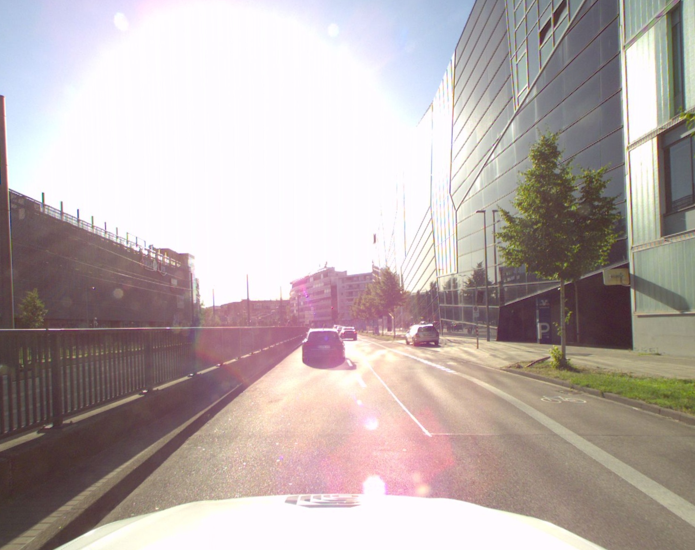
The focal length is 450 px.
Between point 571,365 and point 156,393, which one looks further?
point 571,365

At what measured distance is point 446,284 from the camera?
57261 mm

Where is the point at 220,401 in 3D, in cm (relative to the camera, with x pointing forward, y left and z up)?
(824, 244, -237)

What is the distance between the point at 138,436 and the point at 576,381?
971 cm

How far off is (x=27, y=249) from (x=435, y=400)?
7863cm

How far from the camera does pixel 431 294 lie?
6709 cm

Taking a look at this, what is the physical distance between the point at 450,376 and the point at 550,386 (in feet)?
9.08

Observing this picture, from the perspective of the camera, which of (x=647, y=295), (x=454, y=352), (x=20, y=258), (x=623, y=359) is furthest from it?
(x=20, y=258)

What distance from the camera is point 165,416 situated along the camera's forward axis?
6.47 meters

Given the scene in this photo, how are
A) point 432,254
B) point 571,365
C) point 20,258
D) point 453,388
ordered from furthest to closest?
point 20,258, point 432,254, point 571,365, point 453,388

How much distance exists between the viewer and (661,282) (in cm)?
1602

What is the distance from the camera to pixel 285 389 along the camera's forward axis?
33.9 feet

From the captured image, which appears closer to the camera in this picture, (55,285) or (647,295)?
(647,295)

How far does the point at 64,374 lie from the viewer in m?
4.55

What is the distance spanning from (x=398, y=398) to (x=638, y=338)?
12122mm

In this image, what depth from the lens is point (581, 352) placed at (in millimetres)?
17739

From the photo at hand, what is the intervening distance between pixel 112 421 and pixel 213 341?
5.74 meters

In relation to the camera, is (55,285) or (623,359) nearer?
(623,359)

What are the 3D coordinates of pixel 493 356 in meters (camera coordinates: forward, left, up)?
(18.57, -5.88, -3.33)

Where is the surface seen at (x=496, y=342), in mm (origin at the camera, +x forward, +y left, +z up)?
(27294, -8756, -4031)

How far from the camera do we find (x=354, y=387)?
10.9 m

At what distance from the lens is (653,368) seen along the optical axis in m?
12.1

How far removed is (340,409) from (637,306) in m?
13.9
